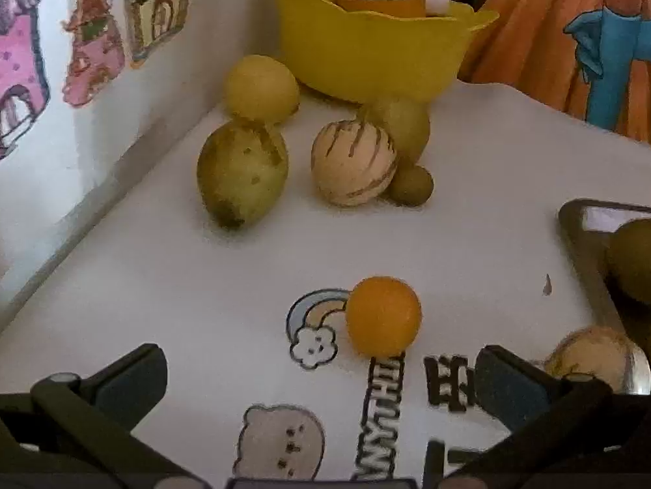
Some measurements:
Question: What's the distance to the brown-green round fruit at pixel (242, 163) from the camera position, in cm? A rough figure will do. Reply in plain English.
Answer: The depth of the brown-green round fruit at pixel (242, 163) is 25 cm.

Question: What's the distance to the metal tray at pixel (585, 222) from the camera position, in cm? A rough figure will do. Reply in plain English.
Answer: The depth of the metal tray at pixel (585, 222) is 31 cm.

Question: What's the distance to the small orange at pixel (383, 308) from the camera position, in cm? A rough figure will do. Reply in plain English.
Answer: The depth of the small orange at pixel (383, 308) is 19 cm.

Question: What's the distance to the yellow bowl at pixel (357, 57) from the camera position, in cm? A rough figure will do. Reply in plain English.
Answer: The depth of the yellow bowl at pixel (357, 57) is 37 cm.

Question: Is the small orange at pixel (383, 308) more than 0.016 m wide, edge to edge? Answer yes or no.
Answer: yes

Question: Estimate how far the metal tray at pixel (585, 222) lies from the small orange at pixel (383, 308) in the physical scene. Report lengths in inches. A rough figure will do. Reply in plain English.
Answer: A string stretched from the small orange at pixel (383, 308) to the metal tray at pixel (585, 222) would measure 8 in.

